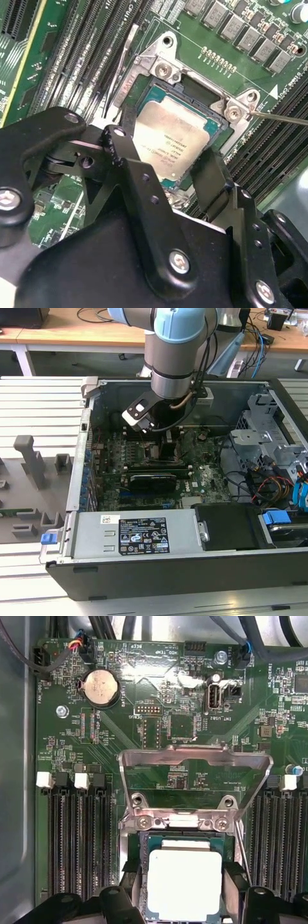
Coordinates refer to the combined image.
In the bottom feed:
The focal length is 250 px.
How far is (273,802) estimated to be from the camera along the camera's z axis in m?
0.151

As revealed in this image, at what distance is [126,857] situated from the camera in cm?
15.9

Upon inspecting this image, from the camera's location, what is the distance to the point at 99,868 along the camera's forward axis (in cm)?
15.9

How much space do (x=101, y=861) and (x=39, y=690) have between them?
0.112m

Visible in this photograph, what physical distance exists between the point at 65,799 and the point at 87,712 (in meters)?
0.055

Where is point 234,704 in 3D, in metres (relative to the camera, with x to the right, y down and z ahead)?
(0.050, -0.041, 0.155)

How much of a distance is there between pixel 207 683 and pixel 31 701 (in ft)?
0.350

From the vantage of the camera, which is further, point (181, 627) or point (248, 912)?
point (181, 627)

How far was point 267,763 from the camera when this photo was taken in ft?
0.328

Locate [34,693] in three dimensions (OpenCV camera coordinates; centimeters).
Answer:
(-7.3, -4.6, 15.8)

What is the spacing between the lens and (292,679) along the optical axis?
0.503ft

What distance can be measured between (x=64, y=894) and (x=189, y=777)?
92mm

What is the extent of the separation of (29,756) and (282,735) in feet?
0.510

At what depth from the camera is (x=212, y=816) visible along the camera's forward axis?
0.151m

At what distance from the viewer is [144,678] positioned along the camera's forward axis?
6.15 inches

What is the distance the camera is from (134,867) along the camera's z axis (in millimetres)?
137

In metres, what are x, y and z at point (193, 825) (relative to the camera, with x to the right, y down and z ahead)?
(0.024, 0.034, 0.152)

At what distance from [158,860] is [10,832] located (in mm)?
83

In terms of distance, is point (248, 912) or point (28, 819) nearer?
point (248, 912)

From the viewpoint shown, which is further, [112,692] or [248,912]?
[112,692]

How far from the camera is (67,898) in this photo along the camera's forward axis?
0.099m
